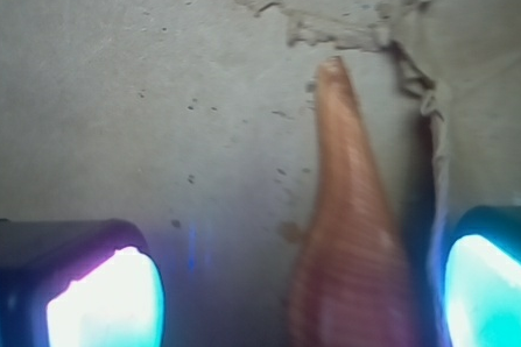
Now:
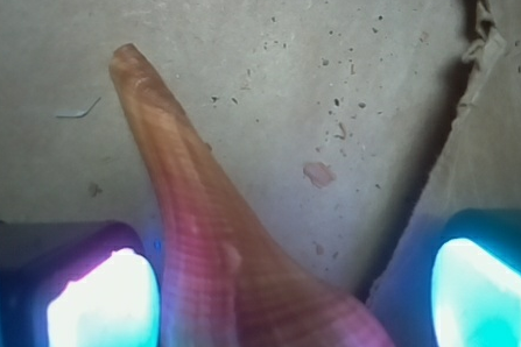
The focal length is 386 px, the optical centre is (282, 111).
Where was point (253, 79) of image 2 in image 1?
[202, 163]
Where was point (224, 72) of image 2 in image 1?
[177, 161]
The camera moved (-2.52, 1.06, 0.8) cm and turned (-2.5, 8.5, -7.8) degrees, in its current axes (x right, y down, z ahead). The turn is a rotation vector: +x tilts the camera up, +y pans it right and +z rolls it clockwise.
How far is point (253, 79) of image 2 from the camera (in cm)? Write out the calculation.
Same point in image 1: (202, 163)
Lens distortion: small
Corrected for the turn = (202, 163) rotated by (2.5, -8.5, 7.8) degrees = (135, 132)
Shift in x = 135 - 253 = -118 px
Pixels from centre = 135 - 282 = -147 px
Depth = (focal length * move right - pixels from centre * move ahead) / shift = (386 * (-2.52) - (-147) * 0.8) / (-118) = (-972.72 - (-117.6)) / (-118) = -855.12 / (-118) = 7.2 cm
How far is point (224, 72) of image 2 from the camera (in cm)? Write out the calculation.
Same point in image 1: (177, 161)
Lens distortion: small
Corrected for the turn = (177, 161) rotated by (2.5, -8.5, 7.8) degrees = (108, 127)
Shift in x = 108 - 224 = -116 px
Pixels from centre = 108 - 282 = -174 px
Depth = (focal length * move right - pixels from centre * move ahead) / shift = (386 * (-2.52) - (-174) * 0.8) / (-116) = (-972.72 - (-139.2)) / (-116) = -833.52 / (-116) = 7.2 cm
